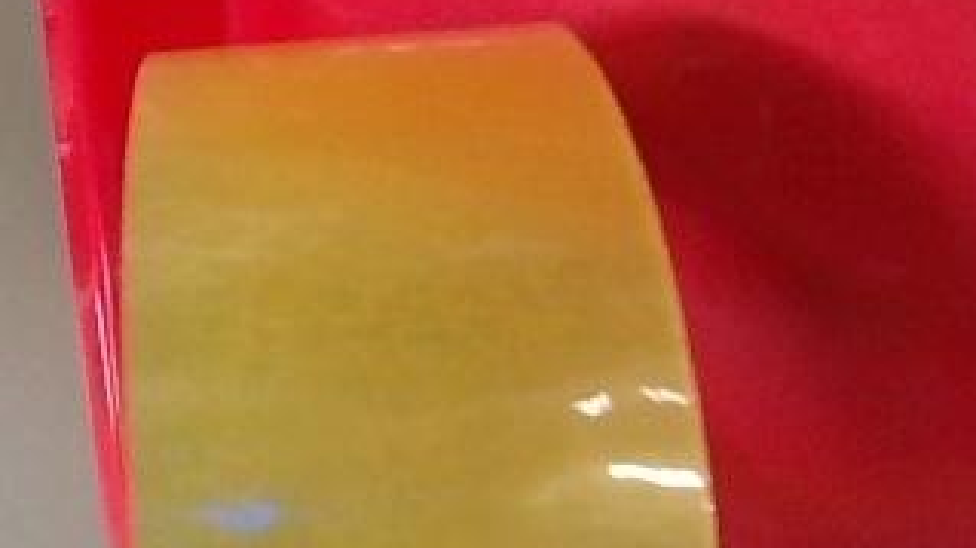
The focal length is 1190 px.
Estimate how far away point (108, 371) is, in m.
0.269
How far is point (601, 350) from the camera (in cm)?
10.8
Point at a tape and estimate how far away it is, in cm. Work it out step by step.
Pixel: (414, 485)
Opposite edges: (133, 513), (707, 474)
Apparent span = √((707 - 133)² + (513 - 474)²) = 575 px
Actual span ≈ 5.1 cm
Depth = focal length · actual span / apparent span = 1190 · 5.1 / 575 = 10.6 cm
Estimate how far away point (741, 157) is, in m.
0.157
